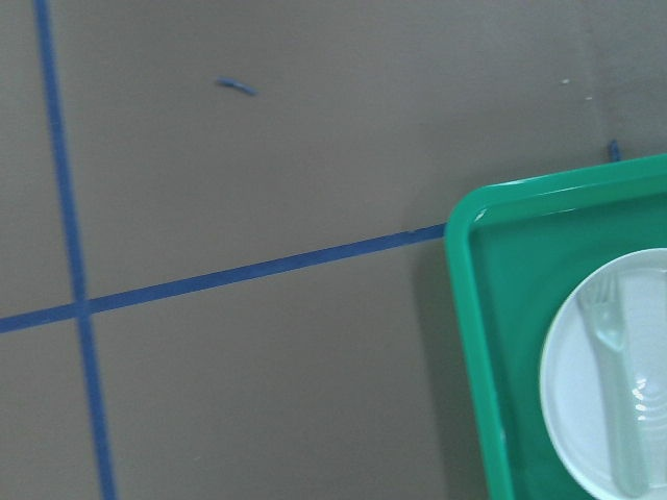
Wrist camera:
Q: Let me know the depth of the fork seen at (x=623, y=406). Measure in mm. No need to be exact. Reply in plain English.
A: 349 mm or so.
Q: What is the distance between the plate seen at (x=573, y=385) and point (x=595, y=176), measured point to point? Measure in mm. No need to be exact. Reply in plain English.
A: ~153 mm
Q: how far apart point (x=380, y=394) and the fork seen at (x=623, y=406)
Measure in mm. No need to be exact. Reply in plain English.
A: They're about 175 mm apart.
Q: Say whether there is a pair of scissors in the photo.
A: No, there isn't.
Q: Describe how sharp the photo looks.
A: Soft and slightly blurry.
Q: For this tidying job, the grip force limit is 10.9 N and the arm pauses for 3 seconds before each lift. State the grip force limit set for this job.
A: The grip force limit is 10.9 N.
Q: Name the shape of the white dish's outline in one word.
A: Round
